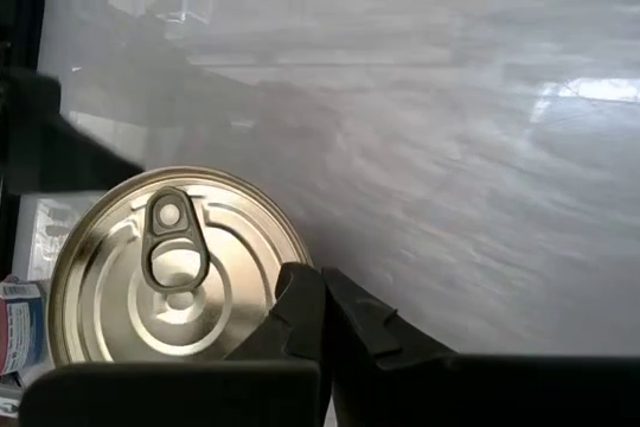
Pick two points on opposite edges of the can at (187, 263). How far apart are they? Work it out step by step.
Physical size ≈ 8.6 cm
Edges: (54, 269), (309, 259)
Size in the image = √((309 - 54)² + (269 - 259)²) = 255 px
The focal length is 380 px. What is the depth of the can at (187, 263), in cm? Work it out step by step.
Distance from the camera = focal length · physical size / size in the image = 380 · 8.6 / 255 = 12.8 cm
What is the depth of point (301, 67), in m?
0.161
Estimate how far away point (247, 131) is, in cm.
18.2
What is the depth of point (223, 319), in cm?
11.9
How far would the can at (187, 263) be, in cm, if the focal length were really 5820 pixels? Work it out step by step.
Distance from the camera = focal length · physical size / size in the image = 5820 · 8.6 / 255 = 196.3 cm
